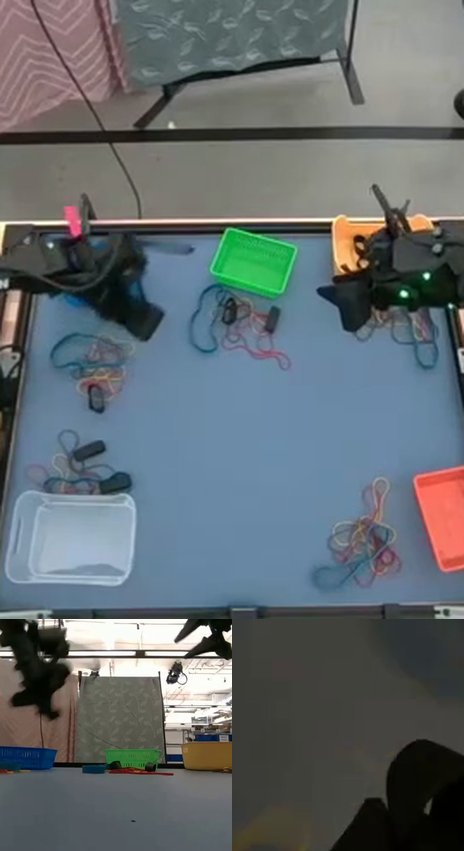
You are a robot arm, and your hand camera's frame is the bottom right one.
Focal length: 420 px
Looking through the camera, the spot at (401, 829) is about 3.5 inches away.
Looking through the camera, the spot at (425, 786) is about 4.0 inches away.
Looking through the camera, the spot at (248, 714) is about 8.5 inches away.
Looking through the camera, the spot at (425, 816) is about 3.7 inches away.
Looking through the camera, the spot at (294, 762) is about 8.8 inches away.
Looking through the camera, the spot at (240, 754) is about 8.5 inches away.
